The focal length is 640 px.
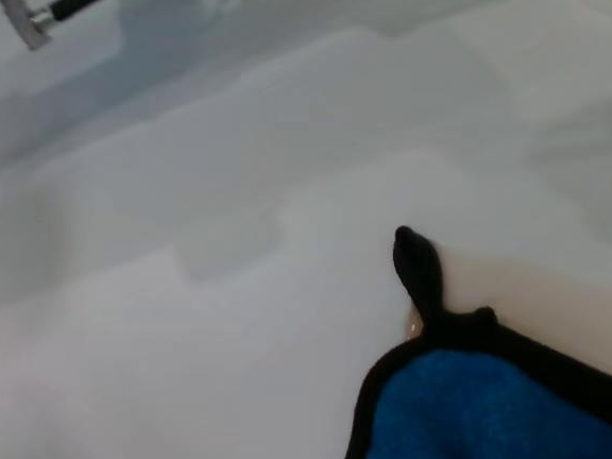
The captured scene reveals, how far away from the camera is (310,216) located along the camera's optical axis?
293 millimetres

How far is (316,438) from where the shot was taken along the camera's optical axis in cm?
25.8

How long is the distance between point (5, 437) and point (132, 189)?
132 mm

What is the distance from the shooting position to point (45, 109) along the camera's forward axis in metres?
0.379

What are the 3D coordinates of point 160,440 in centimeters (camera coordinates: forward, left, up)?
(28.0, 6.2, -9.1)

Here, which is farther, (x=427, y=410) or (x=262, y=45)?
(x=262, y=45)

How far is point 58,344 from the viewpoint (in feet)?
1.032

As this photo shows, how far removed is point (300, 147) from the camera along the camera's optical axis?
0.311 m

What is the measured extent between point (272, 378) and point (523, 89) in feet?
0.549

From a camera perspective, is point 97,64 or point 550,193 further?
point 97,64

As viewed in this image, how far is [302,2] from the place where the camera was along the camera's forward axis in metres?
0.343

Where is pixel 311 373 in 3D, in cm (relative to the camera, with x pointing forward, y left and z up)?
(26.7, -0.2, -6.0)

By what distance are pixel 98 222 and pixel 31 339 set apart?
0.066 meters

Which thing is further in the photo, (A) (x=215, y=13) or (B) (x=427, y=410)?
(A) (x=215, y=13)

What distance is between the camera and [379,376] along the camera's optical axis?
247mm

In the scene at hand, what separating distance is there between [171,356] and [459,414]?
0.441 ft

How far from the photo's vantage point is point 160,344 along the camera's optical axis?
29.7 cm

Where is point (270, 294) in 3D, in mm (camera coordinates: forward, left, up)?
(287, 16, -29)

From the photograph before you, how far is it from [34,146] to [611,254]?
1.002 ft

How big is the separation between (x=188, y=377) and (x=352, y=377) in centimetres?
7.5

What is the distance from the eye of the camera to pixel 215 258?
30.5cm
